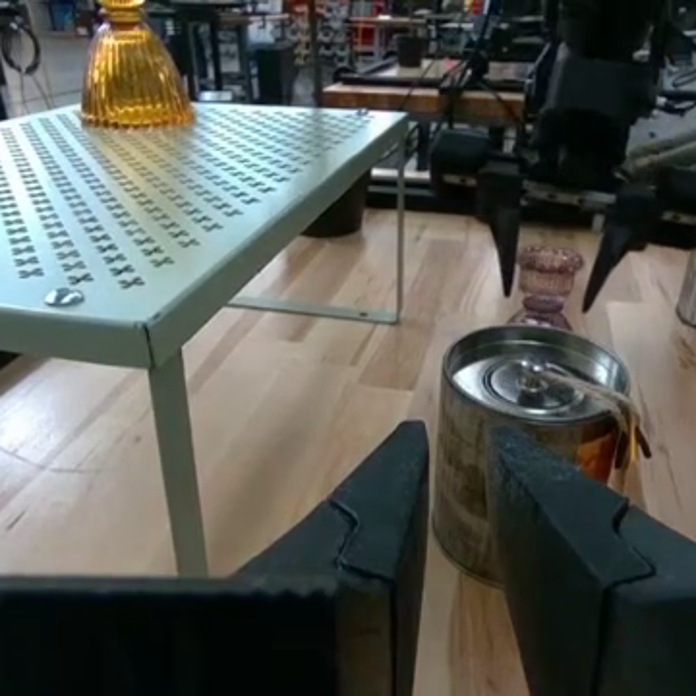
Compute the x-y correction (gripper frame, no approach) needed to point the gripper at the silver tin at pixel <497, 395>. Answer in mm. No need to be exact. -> right 28 / down 45
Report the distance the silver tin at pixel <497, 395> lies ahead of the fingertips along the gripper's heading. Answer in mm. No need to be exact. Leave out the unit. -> 133
